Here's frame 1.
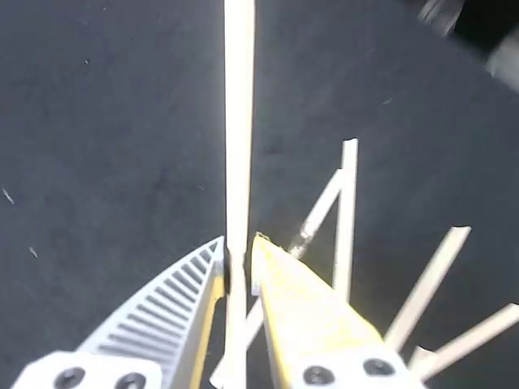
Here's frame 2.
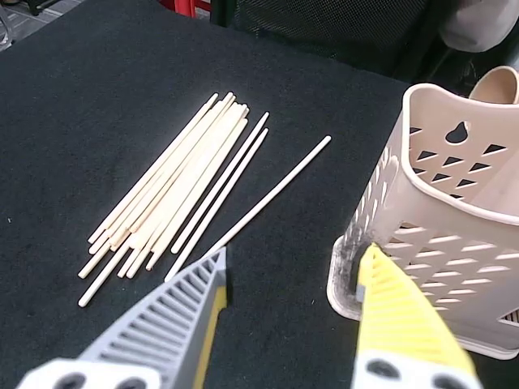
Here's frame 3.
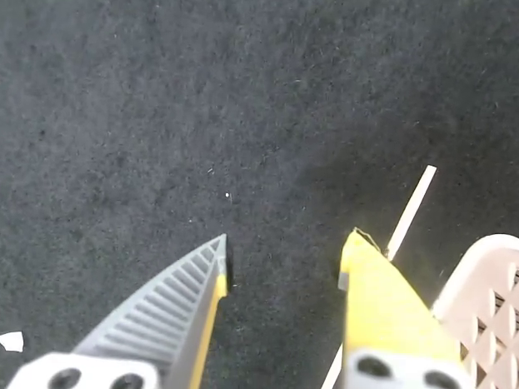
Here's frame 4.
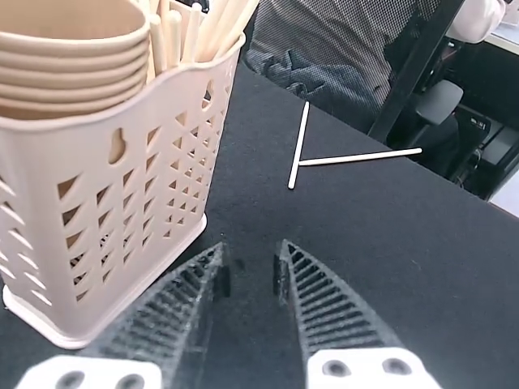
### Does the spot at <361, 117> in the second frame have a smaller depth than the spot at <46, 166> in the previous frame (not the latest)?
no

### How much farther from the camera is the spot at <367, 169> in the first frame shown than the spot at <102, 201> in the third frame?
4.6 inches

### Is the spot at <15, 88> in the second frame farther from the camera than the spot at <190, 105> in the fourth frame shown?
yes

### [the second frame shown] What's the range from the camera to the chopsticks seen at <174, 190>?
roughly 13.0 inches

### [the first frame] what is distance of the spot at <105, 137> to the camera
roughly 11.6 inches

